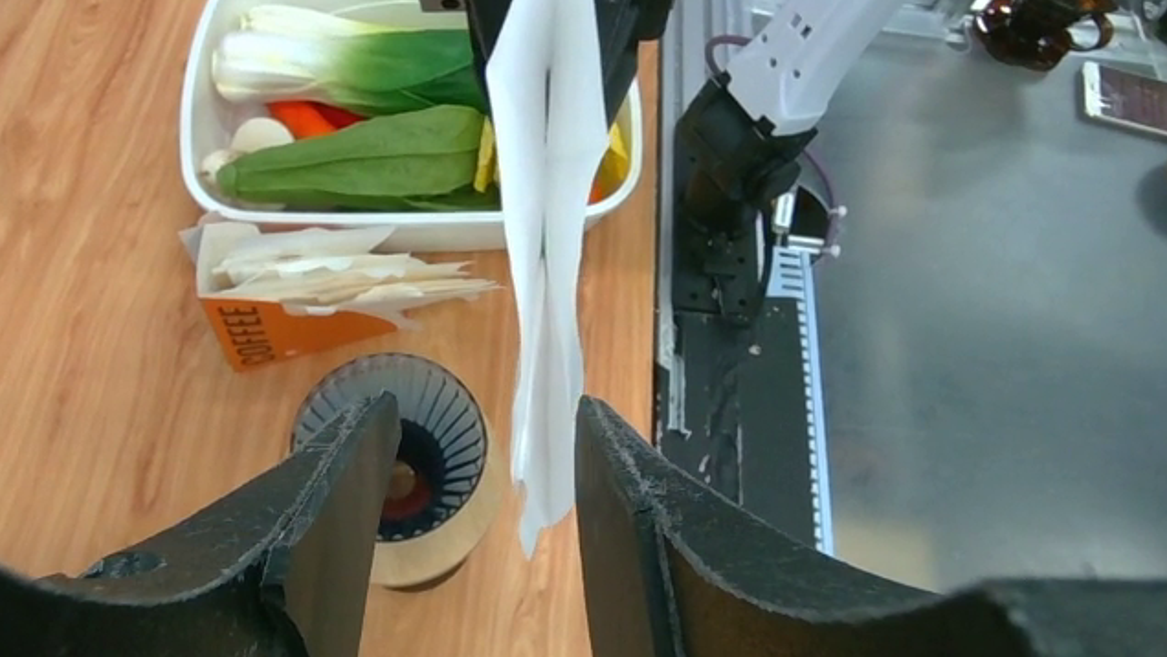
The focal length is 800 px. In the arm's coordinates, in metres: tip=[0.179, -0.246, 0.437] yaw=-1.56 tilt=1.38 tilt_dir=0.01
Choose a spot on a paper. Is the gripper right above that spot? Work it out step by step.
Paper: at (542, 65)
Where the gripper would land: (469, 647)
Error right in the picture ≈ 0.012 m
Error up in the picture ≈ 0.061 m
Picture right, in the arm's axes = (cos(yaw), sin(yaw)) = (cos(-1.56), sin(-1.56)) = (0.011, -1.000)
Picture up, in the arm's axes = (-sin(yaw), cos(yaw)) = (1.000, 0.011)
Move = error right × picture right + error up × picture up = 0.012 × (0.011, -1.000) + 0.061 × (1.000, 0.011) = (0.061, -0.011) m
Target = tip + move = (0.179, -0.246) + (0.061, -0.011) = (0.240, -0.257) m
Length of the move = √(0.061² + (-0.011)²) = 0.062 m
Lined up (within 0.02 m)? 0.062 ≥ 0.02, so no
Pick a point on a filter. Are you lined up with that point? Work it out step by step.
Filter: at (444, 490)
Where the gripper would land: (469, 647)
Error right in the picture ≈ -0.014 m
Error up in the picture ≈ 0.059 m
Picture right, in the arm's axes = (cos(yaw), sin(yaw)) = (cos(-1.56), sin(-1.56)) = (0.011, -1.000)
Picture up, in the arm's axes = (-sin(yaw), cos(yaw)) = (1.000, 0.011)
Move = error right × picture right + error up × picture up = -0.014 × (0.011, -1.000) + 0.059 × (1.000, 0.011) = (0.059, 0.015) m
Target = tip + move = (0.179, -0.246) + (0.059, 0.015) = (0.238, -0.231) m
Length of the move = √(0.059² + 0.015²) = 0.061 m
Lined up (within 0.02 m)? 0.061 ≥ 0.02, so no
